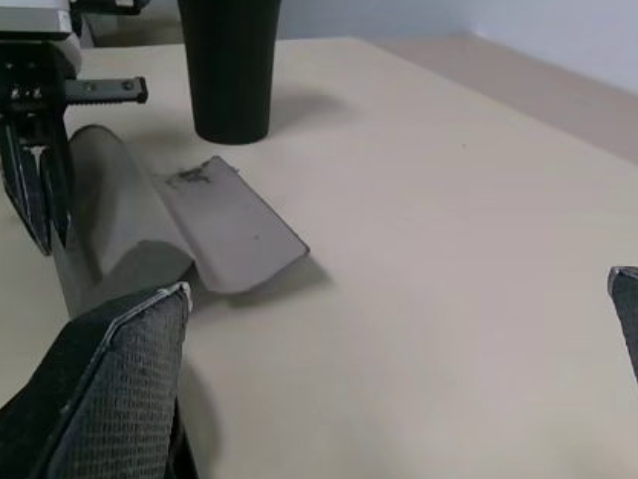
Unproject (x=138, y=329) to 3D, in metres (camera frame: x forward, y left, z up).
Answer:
(0.080, 0.023, -0.012)

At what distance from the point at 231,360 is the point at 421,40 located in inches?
27.58

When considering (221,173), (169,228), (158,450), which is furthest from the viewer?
(221,173)

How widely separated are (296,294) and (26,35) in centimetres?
17.7

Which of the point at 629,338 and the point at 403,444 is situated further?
the point at 403,444

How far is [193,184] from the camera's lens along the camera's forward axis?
399 millimetres

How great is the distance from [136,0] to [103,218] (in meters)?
0.132

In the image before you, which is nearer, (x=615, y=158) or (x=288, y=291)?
(x=288, y=291)

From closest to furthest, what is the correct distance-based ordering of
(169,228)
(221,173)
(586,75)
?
(169,228)
(221,173)
(586,75)

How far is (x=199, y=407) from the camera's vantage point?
24.5 cm

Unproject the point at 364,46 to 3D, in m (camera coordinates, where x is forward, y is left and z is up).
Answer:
(0.810, -0.062, 0.254)

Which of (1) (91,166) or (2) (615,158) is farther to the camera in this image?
(2) (615,158)

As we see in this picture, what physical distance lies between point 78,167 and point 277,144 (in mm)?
179

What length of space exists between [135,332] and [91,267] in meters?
0.243

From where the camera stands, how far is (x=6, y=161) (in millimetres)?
311

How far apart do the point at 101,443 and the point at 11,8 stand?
27.2 centimetres

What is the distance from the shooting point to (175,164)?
0.450 m

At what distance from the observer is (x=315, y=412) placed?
0.807 ft

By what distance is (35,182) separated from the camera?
1.029ft

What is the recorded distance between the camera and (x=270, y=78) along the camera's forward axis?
0.486 metres

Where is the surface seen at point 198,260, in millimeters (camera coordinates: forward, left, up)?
(327, 64, -11)

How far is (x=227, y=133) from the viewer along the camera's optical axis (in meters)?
0.482

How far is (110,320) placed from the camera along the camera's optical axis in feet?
0.249
